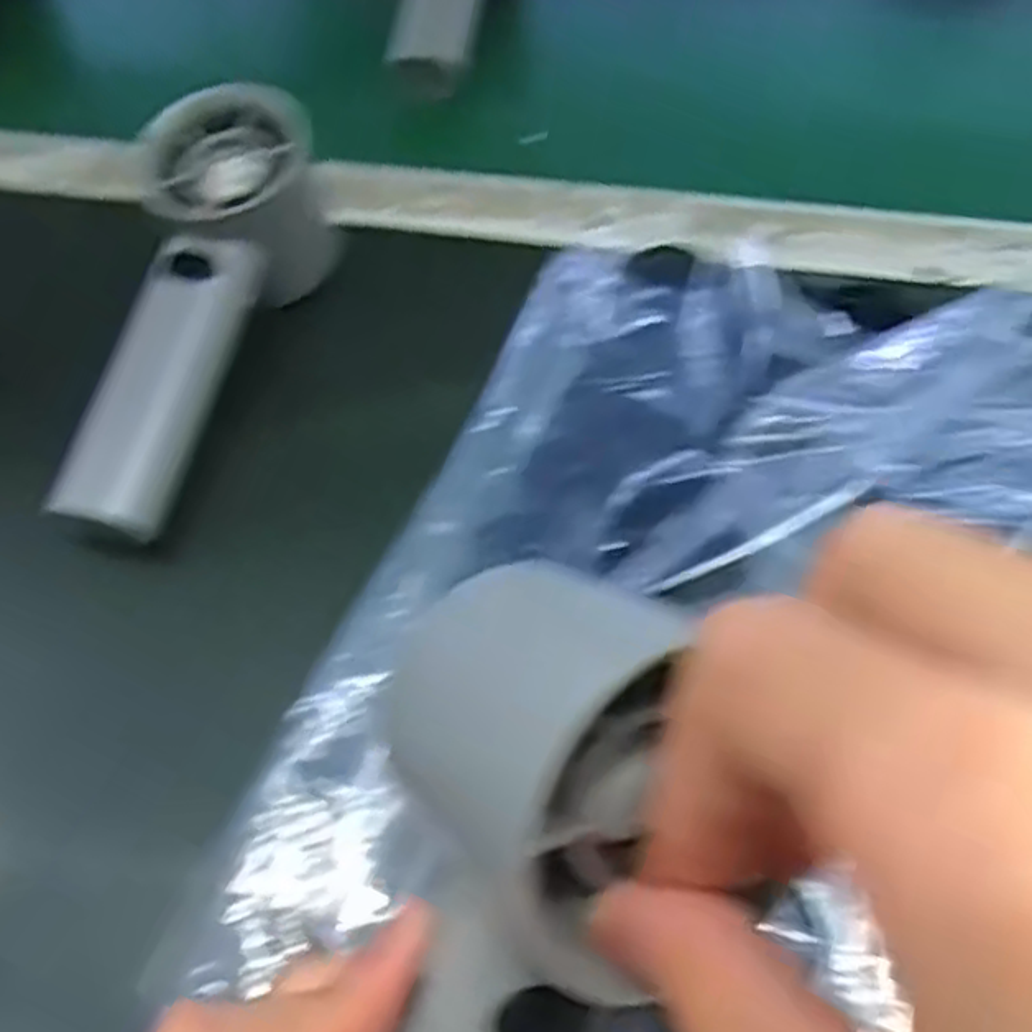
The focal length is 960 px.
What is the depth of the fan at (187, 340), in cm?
33.0
